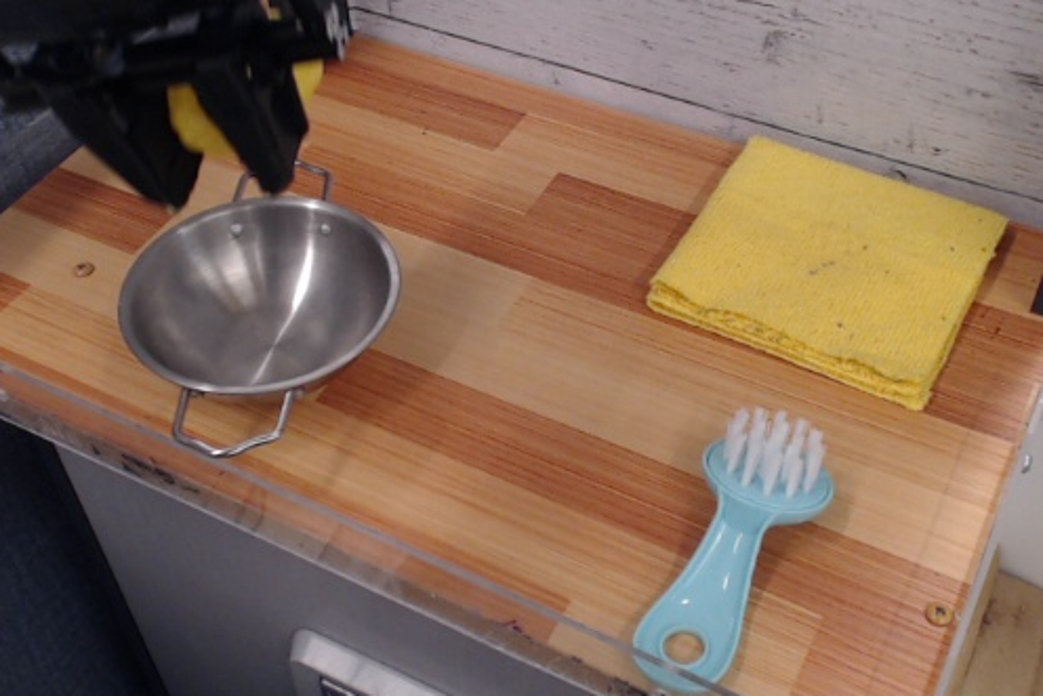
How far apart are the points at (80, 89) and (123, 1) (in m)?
0.035
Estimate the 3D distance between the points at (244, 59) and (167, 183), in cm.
5.8
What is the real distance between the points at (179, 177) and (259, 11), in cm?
6.3
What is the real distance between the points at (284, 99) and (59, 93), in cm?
5.9
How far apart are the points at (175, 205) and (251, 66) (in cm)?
6.1
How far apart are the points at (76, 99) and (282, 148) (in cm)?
5.4
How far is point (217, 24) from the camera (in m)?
0.321
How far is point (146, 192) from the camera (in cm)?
36.1
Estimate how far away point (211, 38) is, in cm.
32.3
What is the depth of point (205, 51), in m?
0.321
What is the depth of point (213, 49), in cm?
32.1
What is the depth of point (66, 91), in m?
0.332
